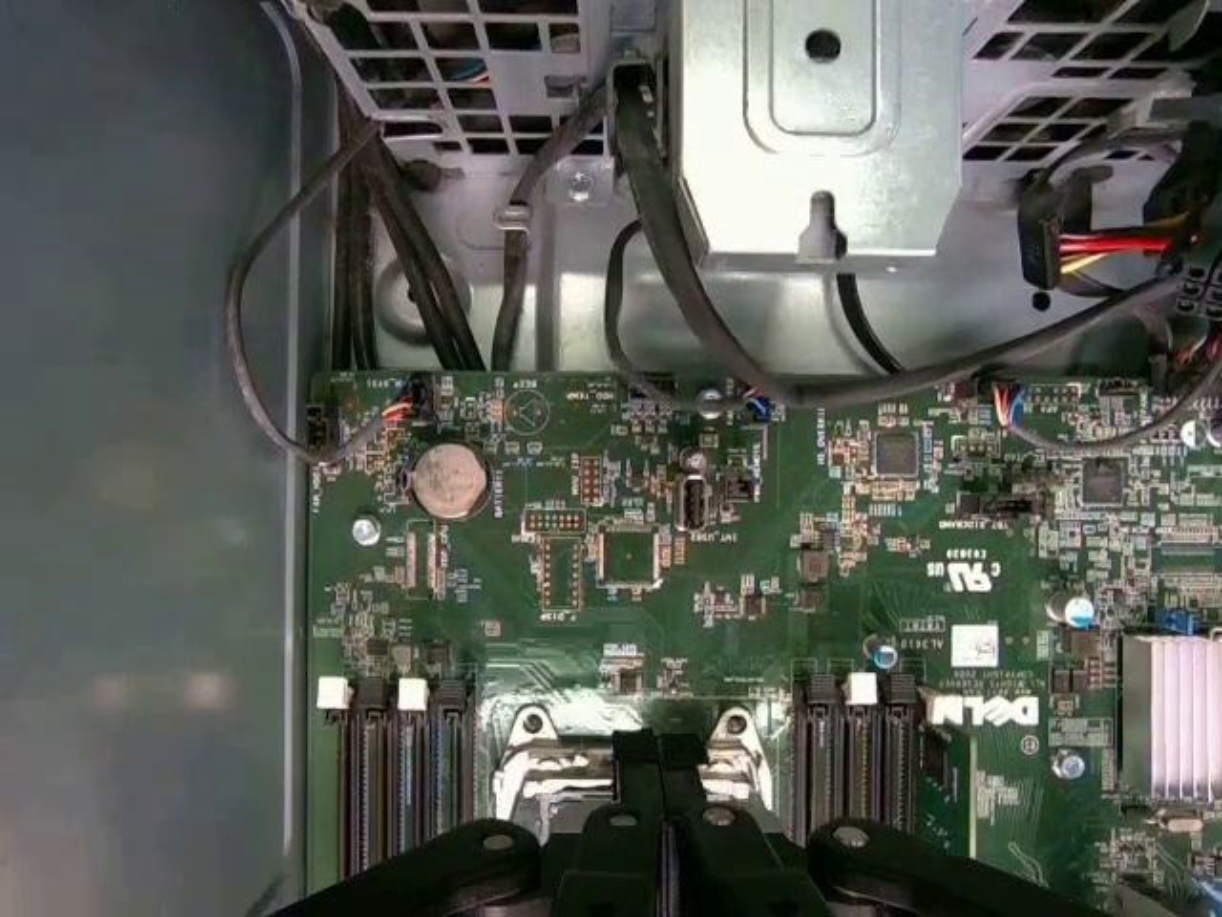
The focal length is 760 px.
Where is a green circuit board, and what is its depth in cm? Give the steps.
Position in the image: (655, 564)
Edges: (309, 618), (1120, 648)
Size in the image = √((1120 - 309)² + (648 - 618)²) = 812 px
Actual size ≈ 22.6 cm
Distance = focal length · actual size / size in the image = 760 · 22.6 / 812 = 21.2 cm
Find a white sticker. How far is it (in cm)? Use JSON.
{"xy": [974, 640], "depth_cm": 20.9}
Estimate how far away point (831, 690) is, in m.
0.197
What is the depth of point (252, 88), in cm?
17.9
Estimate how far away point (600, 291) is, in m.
0.223
